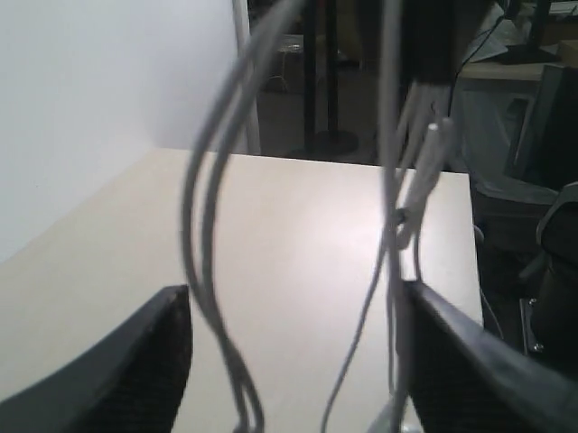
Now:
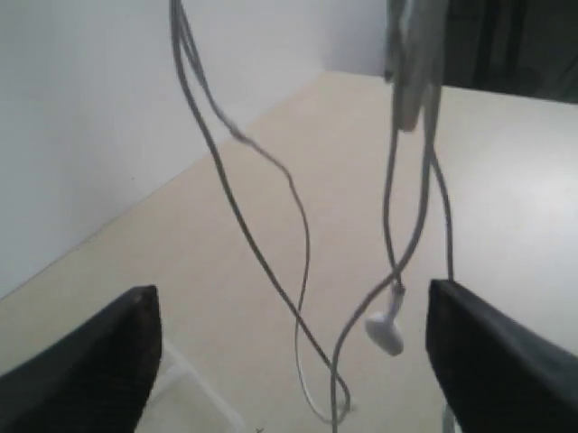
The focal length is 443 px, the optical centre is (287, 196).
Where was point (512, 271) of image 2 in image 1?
[329, 319]
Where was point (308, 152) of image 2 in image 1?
[139, 232]
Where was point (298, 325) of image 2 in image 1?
hidden
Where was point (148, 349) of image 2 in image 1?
on the gripper
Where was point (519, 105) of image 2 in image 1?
[327, 169]
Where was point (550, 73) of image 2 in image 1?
[364, 135]
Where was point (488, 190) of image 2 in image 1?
[306, 248]
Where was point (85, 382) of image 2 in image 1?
on the gripper
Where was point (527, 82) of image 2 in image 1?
[347, 143]
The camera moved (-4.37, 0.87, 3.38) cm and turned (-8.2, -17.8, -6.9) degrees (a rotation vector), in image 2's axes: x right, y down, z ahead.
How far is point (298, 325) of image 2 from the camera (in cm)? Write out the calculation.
Match in image 1: hidden, so can't triangulate
Depth by eye ≈ 48.5 cm
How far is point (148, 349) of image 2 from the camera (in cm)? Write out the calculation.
Match in image 1: it moves with the camera, so can't triangulate
Depth by eye ≈ 11.0 cm
